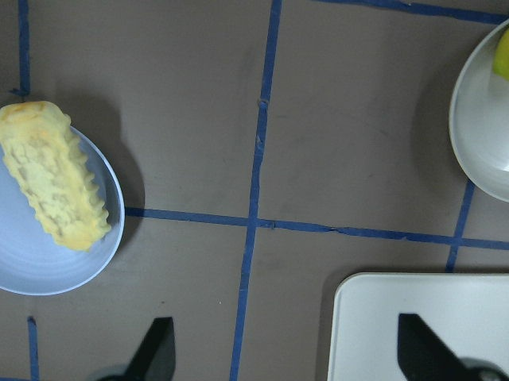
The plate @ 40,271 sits 14.2 inches from the gripper's fingertips.
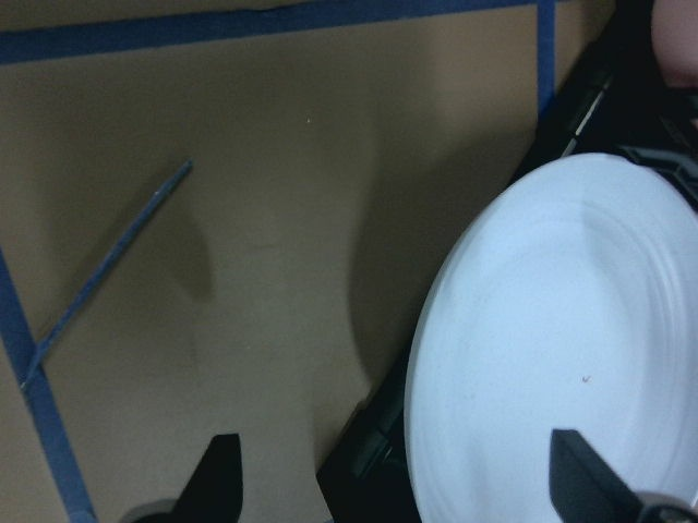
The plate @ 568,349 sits 4.9 inches from the gripper's fingertips.
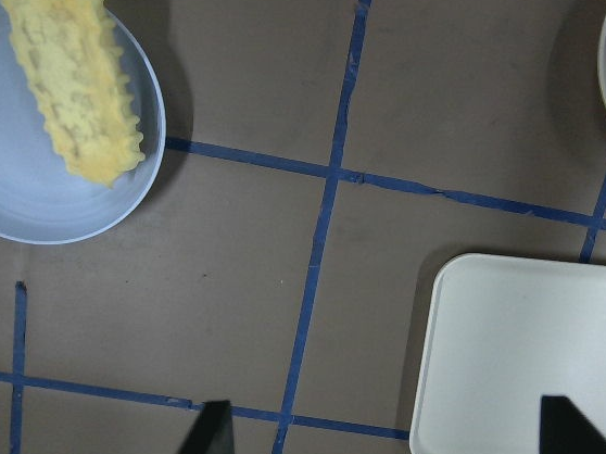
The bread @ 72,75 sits 12.4 inches from the gripper's fingertips.
